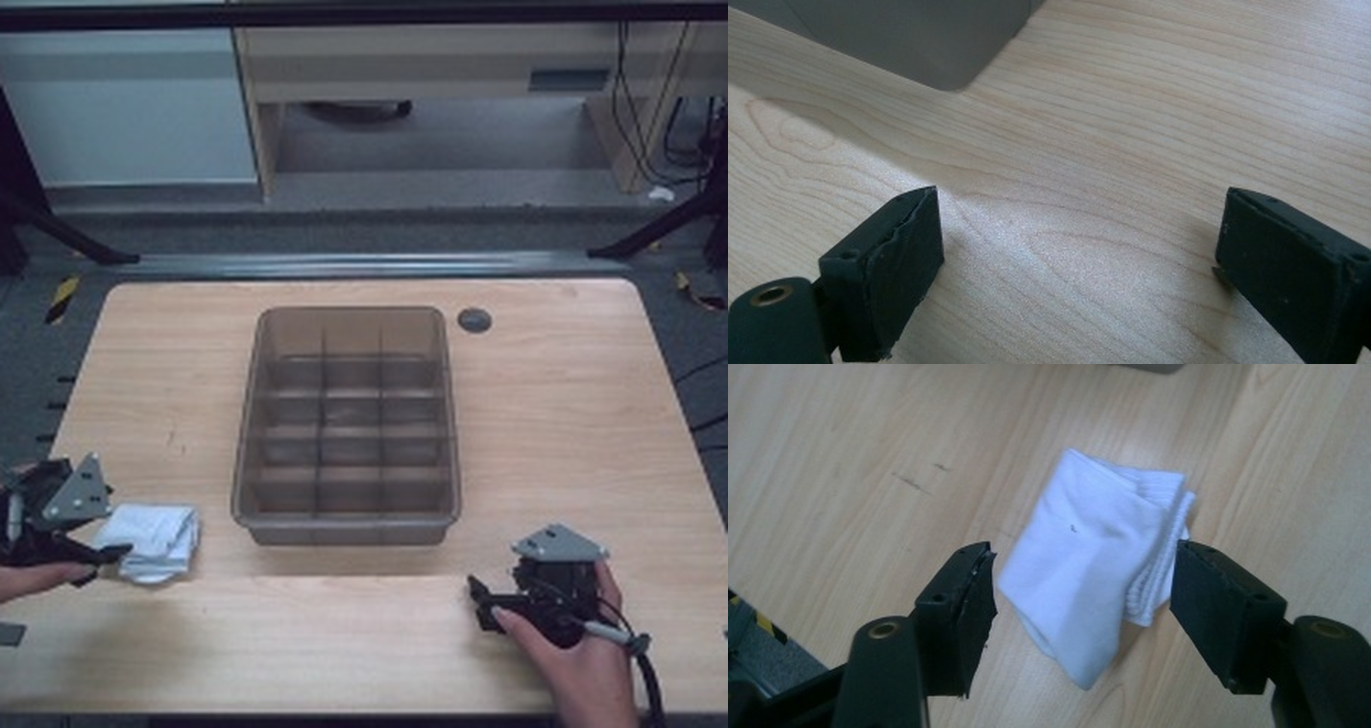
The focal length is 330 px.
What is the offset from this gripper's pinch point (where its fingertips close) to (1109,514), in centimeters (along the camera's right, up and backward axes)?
(1.8, 2.1, -4.1)

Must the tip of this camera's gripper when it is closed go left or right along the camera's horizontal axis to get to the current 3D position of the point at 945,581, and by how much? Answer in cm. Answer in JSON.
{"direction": "left", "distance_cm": 3.5}

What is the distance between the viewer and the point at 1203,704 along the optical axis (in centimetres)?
16.3

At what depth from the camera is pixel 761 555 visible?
0.905 feet

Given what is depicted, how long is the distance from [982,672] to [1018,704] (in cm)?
2.9

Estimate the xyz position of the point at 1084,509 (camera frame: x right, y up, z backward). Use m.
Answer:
(0.017, 0.018, -0.160)

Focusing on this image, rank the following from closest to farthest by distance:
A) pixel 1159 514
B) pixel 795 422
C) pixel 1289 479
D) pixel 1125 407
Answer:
1. pixel 1159 514
2. pixel 1289 479
3. pixel 1125 407
4. pixel 795 422

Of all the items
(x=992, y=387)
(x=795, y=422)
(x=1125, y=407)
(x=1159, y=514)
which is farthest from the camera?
(x=795, y=422)

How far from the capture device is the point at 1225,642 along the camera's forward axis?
0.245 ft

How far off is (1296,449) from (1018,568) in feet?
0.510

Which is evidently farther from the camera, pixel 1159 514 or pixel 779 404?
pixel 779 404

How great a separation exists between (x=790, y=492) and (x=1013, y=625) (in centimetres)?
23.1

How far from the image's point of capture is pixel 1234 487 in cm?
17.4

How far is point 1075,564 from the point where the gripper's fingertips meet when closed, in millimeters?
46

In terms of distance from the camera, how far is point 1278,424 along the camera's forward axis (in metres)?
0.172

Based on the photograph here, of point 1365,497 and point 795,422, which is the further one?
point 795,422

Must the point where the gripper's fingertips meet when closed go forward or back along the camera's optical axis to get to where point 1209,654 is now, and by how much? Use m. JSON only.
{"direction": "back", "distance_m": 0.031}

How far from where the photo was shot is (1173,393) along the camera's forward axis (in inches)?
7.50

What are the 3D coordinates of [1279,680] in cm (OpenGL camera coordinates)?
(4.7, -2.7, -6.6)

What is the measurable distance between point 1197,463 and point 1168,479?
0.042 metres

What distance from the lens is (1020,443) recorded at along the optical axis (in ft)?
0.710

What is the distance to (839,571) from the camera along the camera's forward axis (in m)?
0.247

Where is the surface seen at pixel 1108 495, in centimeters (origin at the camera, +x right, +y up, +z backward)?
(2.8, 2.3, -15.3)

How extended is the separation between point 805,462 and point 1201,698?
0.339 meters

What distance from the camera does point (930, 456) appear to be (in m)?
0.236

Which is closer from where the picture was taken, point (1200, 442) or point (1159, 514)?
point (1159, 514)

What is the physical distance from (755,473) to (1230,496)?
0.381 meters
